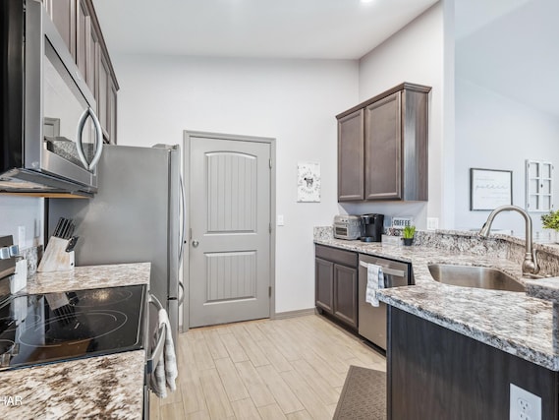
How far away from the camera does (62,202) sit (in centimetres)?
188

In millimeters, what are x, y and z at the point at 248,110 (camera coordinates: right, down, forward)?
(-355, -1103, 3421)

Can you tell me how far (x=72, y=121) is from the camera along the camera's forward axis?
102cm

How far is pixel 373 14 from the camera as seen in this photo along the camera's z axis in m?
2.86

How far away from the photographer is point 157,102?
3.09 metres

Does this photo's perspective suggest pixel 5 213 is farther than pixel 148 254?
No

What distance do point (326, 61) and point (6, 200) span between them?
11.3ft

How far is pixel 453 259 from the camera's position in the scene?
224 cm

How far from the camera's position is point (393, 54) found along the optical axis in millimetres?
3326

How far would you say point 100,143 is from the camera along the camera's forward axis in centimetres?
108

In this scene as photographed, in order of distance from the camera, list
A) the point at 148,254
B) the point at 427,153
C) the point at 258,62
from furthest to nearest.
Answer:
the point at 258,62 > the point at 427,153 > the point at 148,254

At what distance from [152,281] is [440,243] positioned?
7.87ft

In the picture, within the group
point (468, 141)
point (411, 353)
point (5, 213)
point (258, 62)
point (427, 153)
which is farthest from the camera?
point (468, 141)

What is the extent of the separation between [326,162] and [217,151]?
132 centimetres

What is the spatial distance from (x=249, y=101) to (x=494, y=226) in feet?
12.0

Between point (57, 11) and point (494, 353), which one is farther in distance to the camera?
point (57, 11)

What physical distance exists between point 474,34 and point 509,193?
91.5 inches

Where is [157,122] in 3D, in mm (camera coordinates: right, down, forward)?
(-1242, -889, 3087)

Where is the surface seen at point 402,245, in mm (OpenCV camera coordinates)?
(1167, 338, 3004)

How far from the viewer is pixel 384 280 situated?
2574 millimetres

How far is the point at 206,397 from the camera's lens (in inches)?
80.4

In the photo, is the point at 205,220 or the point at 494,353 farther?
the point at 205,220

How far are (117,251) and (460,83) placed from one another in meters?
4.70
